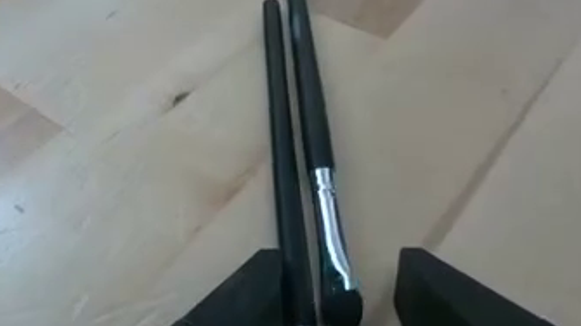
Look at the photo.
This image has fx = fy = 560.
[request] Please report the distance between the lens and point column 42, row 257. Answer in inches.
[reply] 3.6 in.
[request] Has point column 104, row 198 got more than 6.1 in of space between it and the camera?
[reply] No.
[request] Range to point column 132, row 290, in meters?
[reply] 0.087 m.
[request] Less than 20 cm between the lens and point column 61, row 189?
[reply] Yes.
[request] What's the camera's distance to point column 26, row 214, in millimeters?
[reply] 97 mm.
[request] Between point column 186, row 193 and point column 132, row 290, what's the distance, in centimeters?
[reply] 2.0 cm.
